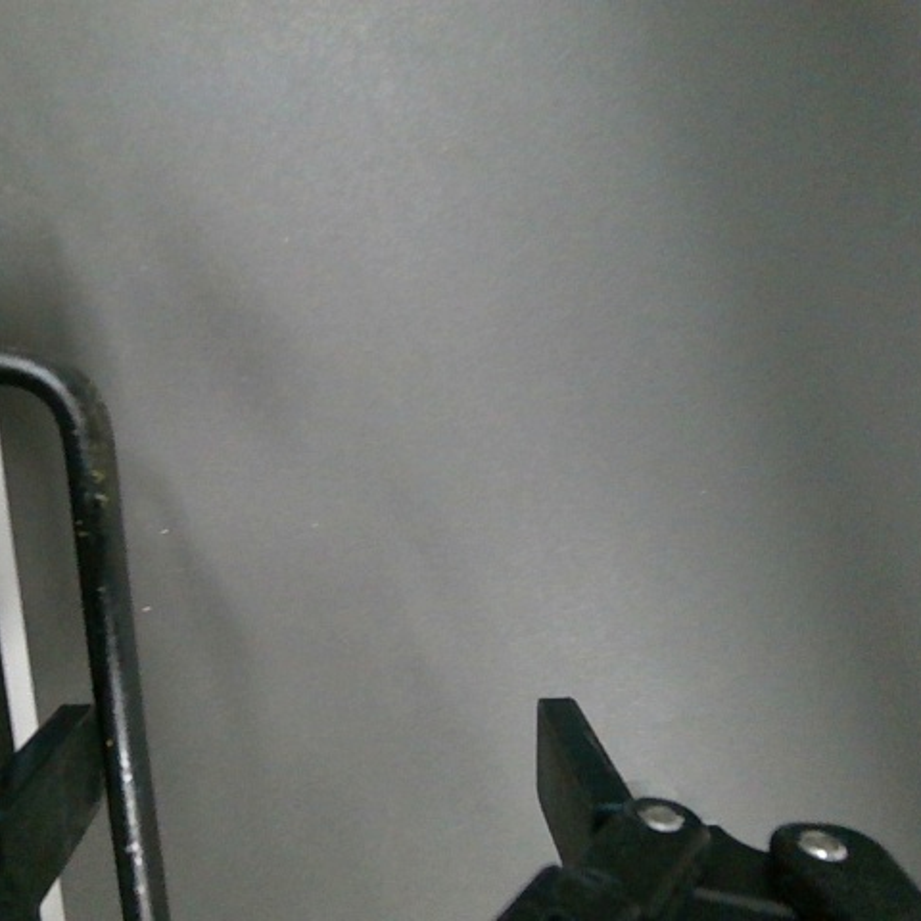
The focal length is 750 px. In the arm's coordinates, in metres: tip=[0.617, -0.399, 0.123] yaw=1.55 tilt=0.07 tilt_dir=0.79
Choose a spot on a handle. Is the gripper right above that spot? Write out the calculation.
Handle: at (98, 636)
Spot straight below the gripper: (327, 579)
Gap right in the image ≈ -0.043 m
Gap up in the image ≈ 0.033 m, after correcting for the viewing angle (in raw pixels, the point is below the landing spot)
Image right, in the arm's axes = (cos(yaw), sin(yaw)) = (cos(1.55), sin(1.55)) = (0.021, 1.000)
Image up, in the arm's axes = (-sin(yaw), cos(yaw)) = (-1.000, 0.021)
Move = gap right × image right + gap up × image up = -0.043 × (0.021, 1.000) + 0.033 × (-1.000, 0.021) = (-0.034, -0.042) m
Goal = tip + move = (0.617, -0.399) + (-0.034, -0.042) = (0.583, -0.441) m
Length of the move = √((-0.034)² + (-0.042)²) = 0.054 m
Lined up (within 0.02 m)? 0.054 ≥ 0.02, so no
